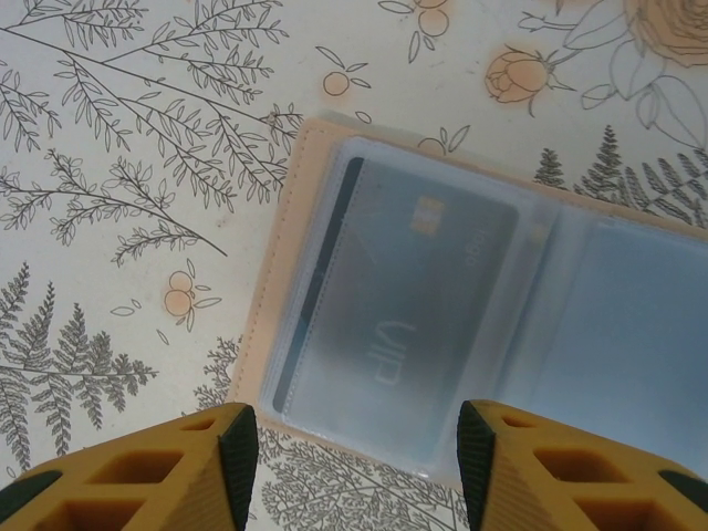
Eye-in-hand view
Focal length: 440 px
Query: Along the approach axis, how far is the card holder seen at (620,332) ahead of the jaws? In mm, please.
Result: Around 41 millimetres.
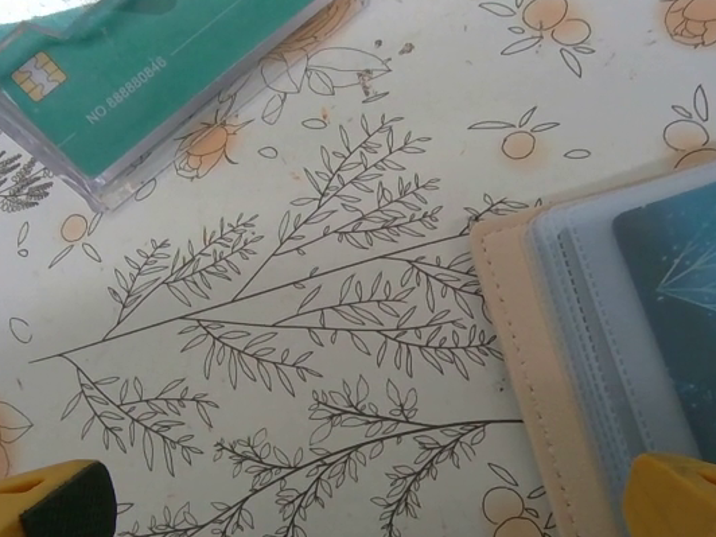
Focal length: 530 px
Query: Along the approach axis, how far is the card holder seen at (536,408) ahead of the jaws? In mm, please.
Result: Around 26 millimetres.
